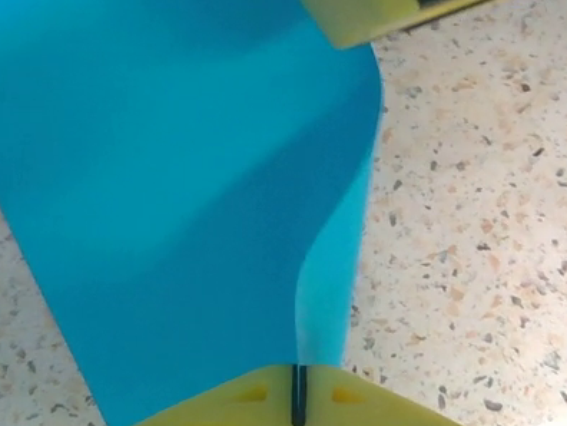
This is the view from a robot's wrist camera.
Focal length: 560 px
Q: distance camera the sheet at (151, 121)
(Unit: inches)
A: Looks like 5.3 in.
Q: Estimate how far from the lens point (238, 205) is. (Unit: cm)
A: Its depth is about 13.1 cm.
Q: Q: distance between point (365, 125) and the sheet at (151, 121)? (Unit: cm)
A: Looks like 5.2 cm.
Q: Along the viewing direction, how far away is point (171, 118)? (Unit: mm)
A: 134 mm.
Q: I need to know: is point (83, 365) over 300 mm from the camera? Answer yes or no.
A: no
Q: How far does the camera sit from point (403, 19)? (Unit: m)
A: 0.063 m.
